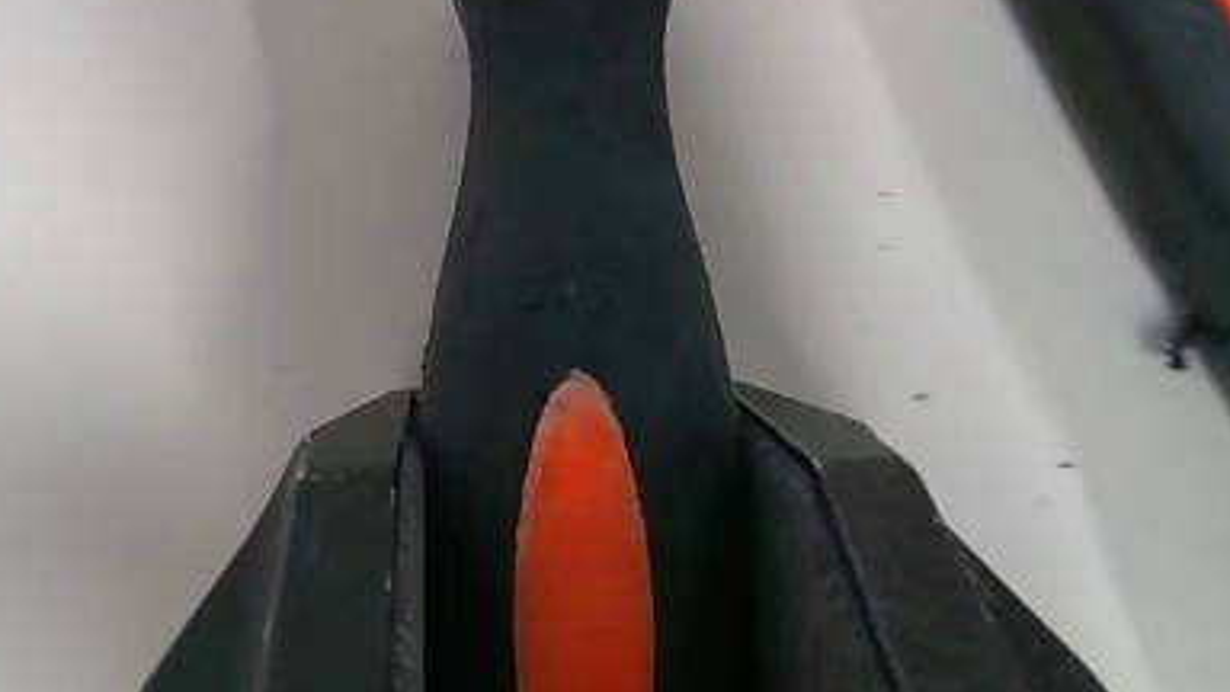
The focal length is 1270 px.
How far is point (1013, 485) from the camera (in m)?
0.103
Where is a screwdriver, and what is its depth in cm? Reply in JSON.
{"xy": [571, 523], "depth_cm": 7.7}
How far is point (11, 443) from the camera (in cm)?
9.8
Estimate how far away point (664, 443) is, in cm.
7.8
